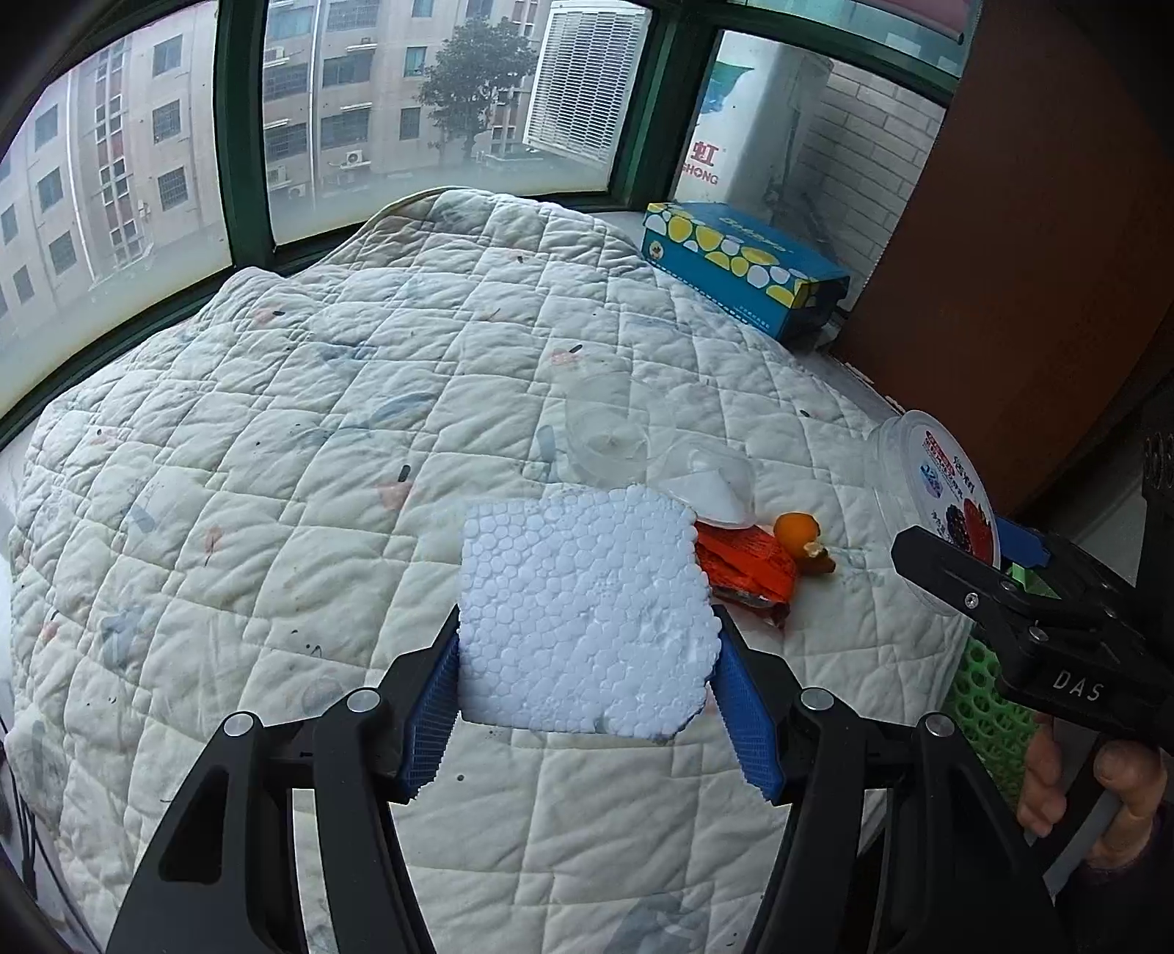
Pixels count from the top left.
**Question:** If I tell someone to run a cable straight from the camera to one object, which needs less cable, the white styrofoam block @ (x=582, y=616) or the orange snack wrapper?
**Answer:** the white styrofoam block

**Question:** Raising the minimum range of a depth filter until one of the white styrofoam block @ (x=582, y=616) or the orange snack wrapper is dropped, which goes first?
**Answer:** the white styrofoam block

